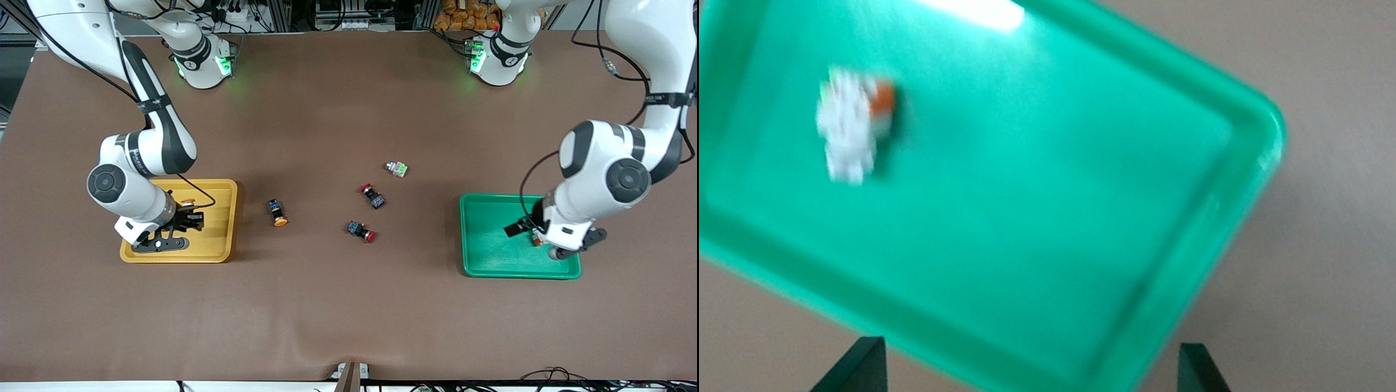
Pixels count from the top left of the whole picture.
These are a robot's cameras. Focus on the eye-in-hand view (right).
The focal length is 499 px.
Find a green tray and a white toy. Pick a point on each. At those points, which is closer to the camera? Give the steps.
Green tray: pixel (1074, 216), depth ≈ 32.8 cm
White toy: pixel (853, 128), depth ≈ 28.2 cm
Comparison: 28.2 < 32.8
Answer: white toy
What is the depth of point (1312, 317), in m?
0.34
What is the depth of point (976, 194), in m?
0.33
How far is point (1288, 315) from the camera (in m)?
0.34
